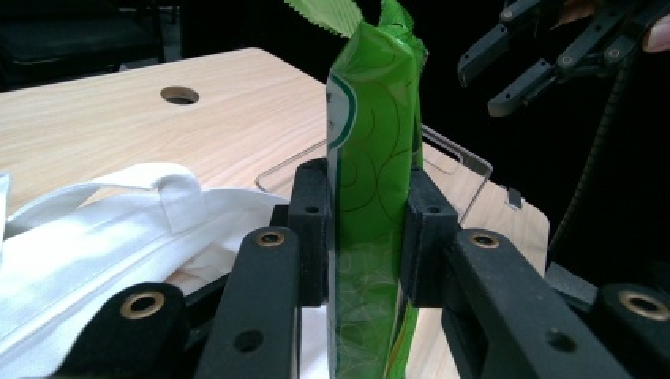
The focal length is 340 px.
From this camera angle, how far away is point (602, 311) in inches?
2.43

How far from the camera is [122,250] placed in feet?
0.653

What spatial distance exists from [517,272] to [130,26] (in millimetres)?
1264

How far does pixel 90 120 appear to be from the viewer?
1.239ft

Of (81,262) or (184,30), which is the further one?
(184,30)

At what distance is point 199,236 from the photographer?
0.231 metres

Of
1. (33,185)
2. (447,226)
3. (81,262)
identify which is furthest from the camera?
(33,185)

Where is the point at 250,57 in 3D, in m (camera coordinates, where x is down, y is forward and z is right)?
(-0.239, 0.617, -0.152)

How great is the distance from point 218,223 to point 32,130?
26.2 cm

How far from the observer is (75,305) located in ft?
0.600

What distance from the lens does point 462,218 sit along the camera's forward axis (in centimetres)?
44.4

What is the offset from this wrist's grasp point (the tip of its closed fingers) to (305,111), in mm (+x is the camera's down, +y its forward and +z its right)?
(-124, 423, -55)

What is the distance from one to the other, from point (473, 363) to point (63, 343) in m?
0.207

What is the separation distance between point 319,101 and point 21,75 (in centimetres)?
74.7

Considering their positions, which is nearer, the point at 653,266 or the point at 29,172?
the point at 29,172

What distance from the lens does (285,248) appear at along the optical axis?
73 mm

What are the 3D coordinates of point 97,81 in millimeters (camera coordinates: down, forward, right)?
(-139, 435, -304)

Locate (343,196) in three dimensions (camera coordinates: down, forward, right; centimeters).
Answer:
(0.2, 9.1, 0.2)

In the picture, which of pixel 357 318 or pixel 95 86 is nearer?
pixel 357 318

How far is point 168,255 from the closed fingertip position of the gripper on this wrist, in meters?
0.163

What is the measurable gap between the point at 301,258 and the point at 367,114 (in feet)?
0.123

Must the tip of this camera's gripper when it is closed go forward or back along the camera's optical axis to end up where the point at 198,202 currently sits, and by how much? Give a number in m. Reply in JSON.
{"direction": "forward", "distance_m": 0.103}

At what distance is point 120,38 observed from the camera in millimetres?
950

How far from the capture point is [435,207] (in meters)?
0.085

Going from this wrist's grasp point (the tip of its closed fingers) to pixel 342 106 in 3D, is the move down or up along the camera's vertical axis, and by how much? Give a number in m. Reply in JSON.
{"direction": "up", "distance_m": 0.022}

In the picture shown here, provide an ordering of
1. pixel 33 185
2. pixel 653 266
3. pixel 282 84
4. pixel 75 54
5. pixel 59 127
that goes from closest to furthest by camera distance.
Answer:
pixel 33 185
pixel 59 127
pixel 653 266
pixel 282 84
pixel 75 54

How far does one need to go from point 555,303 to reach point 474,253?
1.7cm
